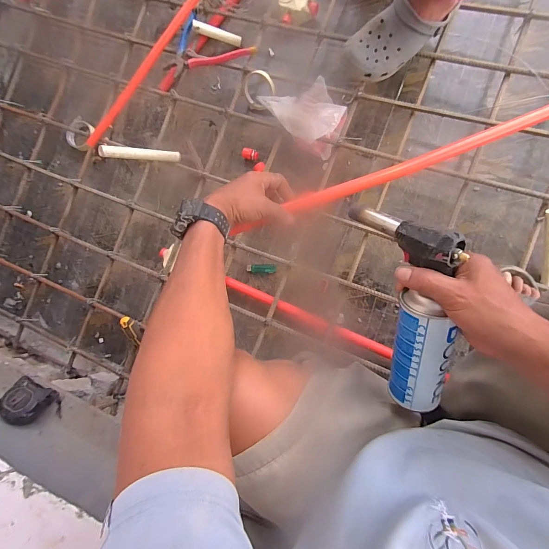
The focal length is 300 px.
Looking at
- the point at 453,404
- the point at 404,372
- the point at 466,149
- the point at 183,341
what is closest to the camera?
the point at 183,341

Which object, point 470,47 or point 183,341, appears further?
point 470,47

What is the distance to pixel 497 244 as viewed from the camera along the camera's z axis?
716 millimetres

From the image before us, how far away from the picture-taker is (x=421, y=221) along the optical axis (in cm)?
74.3

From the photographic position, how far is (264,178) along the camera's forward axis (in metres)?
0.451

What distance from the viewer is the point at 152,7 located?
3.041ft

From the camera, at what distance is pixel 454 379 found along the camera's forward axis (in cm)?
43.6

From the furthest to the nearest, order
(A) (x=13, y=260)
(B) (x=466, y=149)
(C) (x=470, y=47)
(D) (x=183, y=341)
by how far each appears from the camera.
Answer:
1. (A) (x=13, y=260)
2. (C) (x=470, y=47)
3. (B) (x=466, y=149)
4. (D) (x=183, y=341)

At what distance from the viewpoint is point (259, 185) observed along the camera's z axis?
0.437m

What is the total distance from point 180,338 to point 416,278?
0.245 m

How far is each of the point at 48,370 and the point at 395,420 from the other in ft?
2.855

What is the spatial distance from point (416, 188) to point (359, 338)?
15.81 inches

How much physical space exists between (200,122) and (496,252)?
856mm

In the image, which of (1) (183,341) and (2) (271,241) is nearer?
(1) (183,341)

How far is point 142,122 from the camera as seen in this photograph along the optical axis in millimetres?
916

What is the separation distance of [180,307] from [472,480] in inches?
13.54

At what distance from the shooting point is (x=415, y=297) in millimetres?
345

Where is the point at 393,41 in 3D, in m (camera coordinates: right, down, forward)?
(0.267, -0.524, 0.683)

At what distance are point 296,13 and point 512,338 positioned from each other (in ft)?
3.074

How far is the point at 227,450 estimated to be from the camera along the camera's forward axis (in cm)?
24.5

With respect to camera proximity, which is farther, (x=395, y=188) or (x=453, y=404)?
(x=395, y=188)

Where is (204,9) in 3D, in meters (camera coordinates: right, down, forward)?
(-0.192, -0.729, 0.837)

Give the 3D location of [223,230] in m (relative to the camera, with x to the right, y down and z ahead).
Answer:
(-0.067, -0.057, 0.395)
